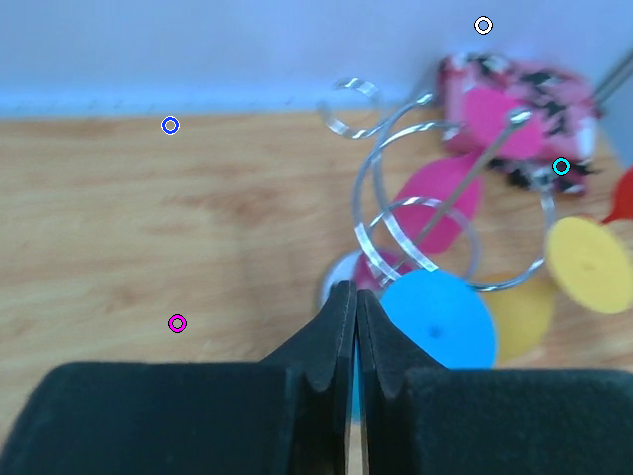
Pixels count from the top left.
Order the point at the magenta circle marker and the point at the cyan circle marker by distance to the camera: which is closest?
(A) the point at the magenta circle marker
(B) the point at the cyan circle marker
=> (A) the point at the magenta circle marker
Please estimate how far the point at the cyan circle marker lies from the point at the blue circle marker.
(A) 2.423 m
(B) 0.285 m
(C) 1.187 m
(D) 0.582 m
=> (D) 0.582 m
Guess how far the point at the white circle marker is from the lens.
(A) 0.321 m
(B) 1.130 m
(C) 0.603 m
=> (C) 0.603 m
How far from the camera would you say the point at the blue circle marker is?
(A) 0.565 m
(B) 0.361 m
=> (A) 0.565 m
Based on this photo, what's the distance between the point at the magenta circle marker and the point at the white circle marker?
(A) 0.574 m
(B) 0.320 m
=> (A) 0.574 m
